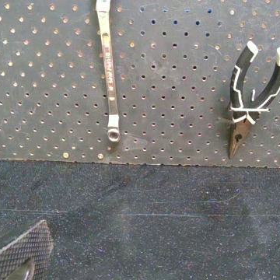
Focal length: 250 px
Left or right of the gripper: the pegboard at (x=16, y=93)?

left

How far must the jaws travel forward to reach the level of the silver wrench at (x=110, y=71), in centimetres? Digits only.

23.5

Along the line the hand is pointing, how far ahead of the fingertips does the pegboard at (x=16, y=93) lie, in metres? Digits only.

0.242

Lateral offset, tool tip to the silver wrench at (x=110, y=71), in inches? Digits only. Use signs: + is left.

3.3

